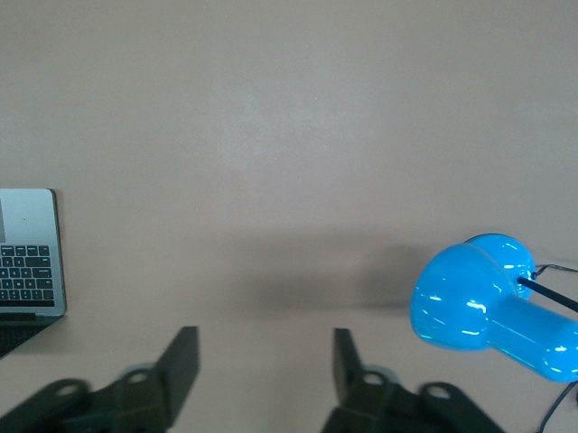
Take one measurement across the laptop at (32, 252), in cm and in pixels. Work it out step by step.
Real span ≈ 22.7 cm
Opposite edges: (32, 188), (32, 336)
Span in pixels = 336 − 188 = 148 px
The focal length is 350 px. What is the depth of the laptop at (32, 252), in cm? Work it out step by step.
Depth = focal length × real span / span in pixels = 350 × 22.7 / 148 = 53.7 cm
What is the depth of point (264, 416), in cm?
60.2
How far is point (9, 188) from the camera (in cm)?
55.3
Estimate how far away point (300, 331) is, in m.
0.580
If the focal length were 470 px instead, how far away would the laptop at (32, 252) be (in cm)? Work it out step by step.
Depth = focal length × real span / span in pixels = 470 × 22.7 / 148 = 72.1 cm
